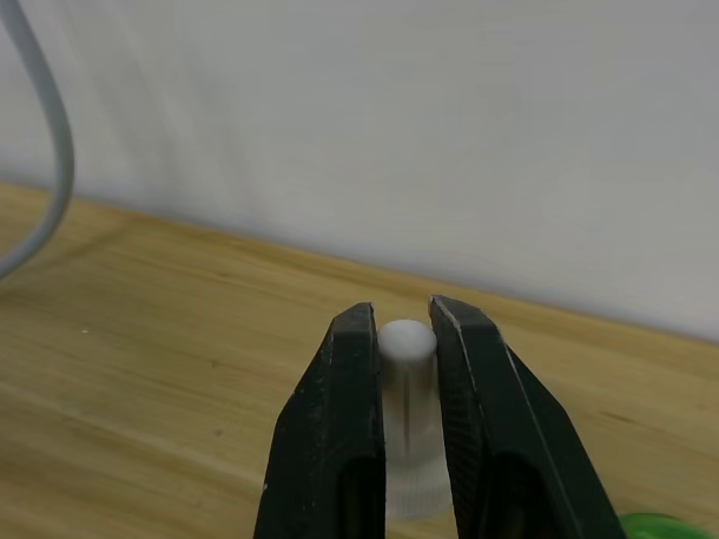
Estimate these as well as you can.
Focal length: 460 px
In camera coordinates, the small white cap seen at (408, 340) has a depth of 90 mm.
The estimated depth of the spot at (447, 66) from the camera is 154 mm.
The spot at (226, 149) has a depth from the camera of 210 mm.
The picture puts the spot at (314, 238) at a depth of 231 mm.
